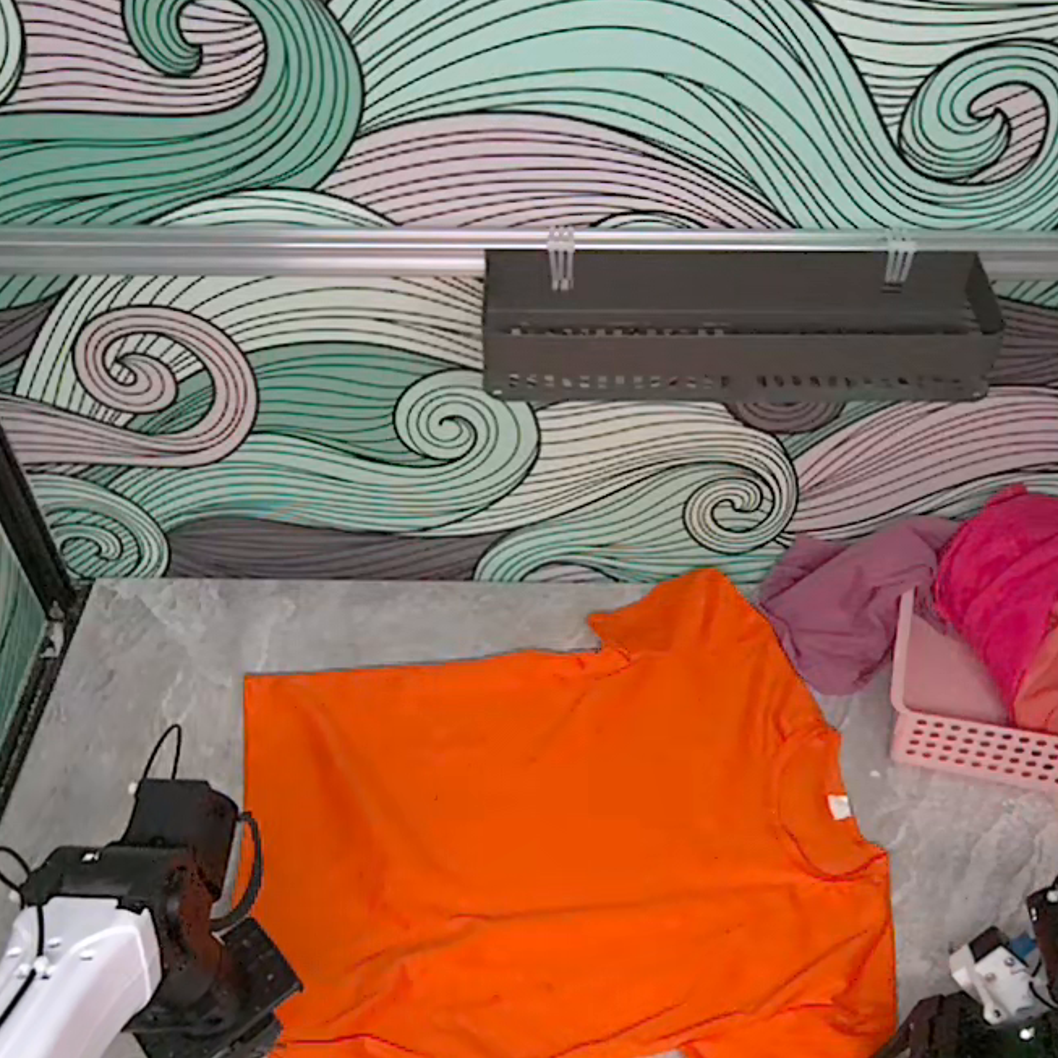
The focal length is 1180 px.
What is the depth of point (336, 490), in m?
1.194
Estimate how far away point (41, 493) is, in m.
1.174
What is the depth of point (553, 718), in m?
1.108
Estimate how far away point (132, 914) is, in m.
0.582
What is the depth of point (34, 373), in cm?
108.2
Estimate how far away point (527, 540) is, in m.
1.224
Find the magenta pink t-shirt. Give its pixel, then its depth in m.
(1011, 569), 1.089 m
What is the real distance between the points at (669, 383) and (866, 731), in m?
0.374
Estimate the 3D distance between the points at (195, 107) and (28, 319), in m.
0.258
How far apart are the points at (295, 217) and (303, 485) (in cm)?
29.8
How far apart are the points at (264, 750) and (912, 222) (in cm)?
73.0
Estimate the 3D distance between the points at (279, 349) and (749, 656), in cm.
52.9
